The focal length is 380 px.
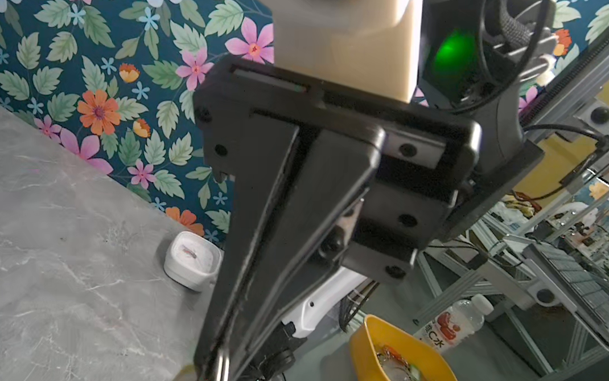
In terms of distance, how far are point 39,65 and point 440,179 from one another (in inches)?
30.41

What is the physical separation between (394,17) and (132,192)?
0.697 meters

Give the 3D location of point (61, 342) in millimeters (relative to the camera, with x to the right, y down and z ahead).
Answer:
(-295, 174, 412)

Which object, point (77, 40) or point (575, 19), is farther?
point (575, 19)

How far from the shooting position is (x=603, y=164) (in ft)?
2.146

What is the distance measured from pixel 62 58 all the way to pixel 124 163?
22.1 cm

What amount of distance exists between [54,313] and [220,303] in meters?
0.446

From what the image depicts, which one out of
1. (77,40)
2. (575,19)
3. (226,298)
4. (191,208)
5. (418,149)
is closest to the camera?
(226,298)

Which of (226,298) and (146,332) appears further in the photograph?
(146,332)

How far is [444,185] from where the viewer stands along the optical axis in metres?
0.154

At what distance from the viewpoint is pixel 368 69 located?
14.1cm

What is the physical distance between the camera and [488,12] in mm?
225

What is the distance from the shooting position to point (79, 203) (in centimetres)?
58.1

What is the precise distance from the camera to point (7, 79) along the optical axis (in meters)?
0.645

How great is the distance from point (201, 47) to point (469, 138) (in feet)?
1.999

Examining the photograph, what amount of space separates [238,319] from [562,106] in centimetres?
75.8

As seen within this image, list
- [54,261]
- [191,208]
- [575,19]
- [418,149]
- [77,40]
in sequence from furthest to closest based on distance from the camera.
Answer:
[191,208] → [575,19] → [77,40] → [54,261] → [418,149]

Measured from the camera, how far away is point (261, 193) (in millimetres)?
126

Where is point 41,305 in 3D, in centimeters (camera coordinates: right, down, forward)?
(-33.2, 13.7, 42.2)

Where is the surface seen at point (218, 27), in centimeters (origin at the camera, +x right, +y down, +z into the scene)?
(-15.3, -26.4, 64.6)

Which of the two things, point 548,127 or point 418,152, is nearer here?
point 418,152

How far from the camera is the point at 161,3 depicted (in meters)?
0.620

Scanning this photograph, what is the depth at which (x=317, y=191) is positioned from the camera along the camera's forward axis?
12.7 cm
